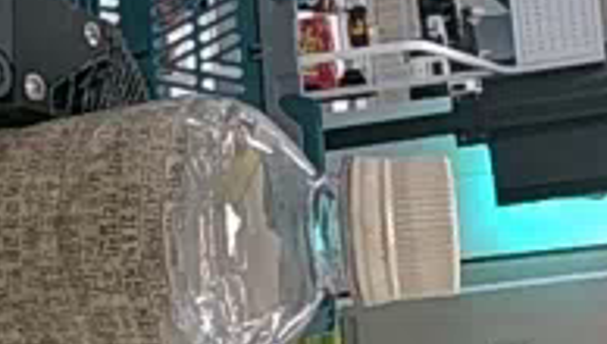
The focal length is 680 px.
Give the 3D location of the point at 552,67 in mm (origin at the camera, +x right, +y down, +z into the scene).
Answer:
(559, -236, 1498)

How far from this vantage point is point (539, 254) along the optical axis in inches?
83.07

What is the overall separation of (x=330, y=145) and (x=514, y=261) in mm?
910

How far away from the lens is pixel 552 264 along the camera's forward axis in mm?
2085

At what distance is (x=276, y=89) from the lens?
0.54 m

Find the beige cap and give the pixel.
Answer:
(402, 229)

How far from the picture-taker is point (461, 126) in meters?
1.45

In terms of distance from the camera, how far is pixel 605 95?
4.474 feet

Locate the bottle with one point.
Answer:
(35, 245)

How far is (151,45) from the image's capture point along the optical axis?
0.57 meters

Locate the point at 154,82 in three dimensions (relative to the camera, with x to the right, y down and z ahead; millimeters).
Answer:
(-114, -68, 564)

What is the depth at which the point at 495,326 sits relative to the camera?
6.832 feet

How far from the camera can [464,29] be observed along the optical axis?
23.951ft

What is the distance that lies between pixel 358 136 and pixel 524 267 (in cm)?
90.8

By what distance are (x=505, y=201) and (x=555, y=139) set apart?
18.6cm
